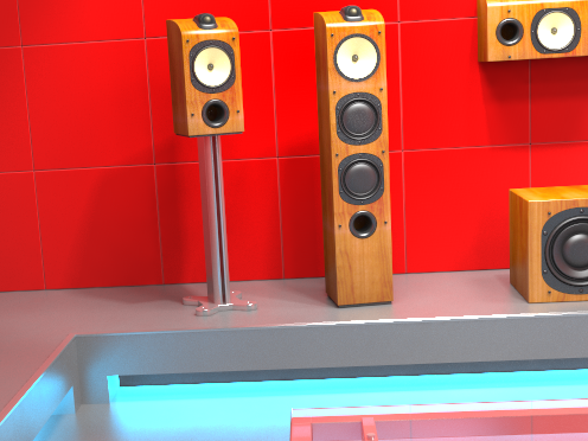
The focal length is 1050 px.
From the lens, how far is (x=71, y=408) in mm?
3491

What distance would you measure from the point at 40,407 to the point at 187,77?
125 cm

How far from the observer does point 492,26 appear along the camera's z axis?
3.94m

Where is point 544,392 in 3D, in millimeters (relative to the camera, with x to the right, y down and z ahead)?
(829, 573, 3508)

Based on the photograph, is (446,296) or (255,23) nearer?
(446,296)

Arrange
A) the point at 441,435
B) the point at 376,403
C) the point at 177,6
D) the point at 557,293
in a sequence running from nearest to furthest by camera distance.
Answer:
the point at 441,435 → the point at 376,403 → the point at 557,293 → the point at 177,6

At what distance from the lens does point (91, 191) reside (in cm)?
428

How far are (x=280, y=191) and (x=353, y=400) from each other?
1.07 m

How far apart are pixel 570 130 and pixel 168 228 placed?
164cm

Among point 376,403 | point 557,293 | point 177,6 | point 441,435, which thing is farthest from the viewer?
point 177,6

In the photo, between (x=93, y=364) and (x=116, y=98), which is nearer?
(x=93, y=364)

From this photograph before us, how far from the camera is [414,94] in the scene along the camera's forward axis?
4211mm

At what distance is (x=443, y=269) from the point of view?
431 cm

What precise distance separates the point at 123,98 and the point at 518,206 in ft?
5.26

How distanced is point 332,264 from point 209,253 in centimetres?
45

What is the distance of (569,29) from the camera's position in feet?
13.0

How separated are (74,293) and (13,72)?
3.02 ft

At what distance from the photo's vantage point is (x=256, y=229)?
4298mm

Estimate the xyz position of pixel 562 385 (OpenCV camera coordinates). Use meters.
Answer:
(0.90, 0.56, 3.58)

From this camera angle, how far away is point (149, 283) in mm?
4334

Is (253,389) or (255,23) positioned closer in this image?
(253,389)

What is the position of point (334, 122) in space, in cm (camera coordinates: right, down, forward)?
(14, -34, 367)

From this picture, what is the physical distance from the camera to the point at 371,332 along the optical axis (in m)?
3.54
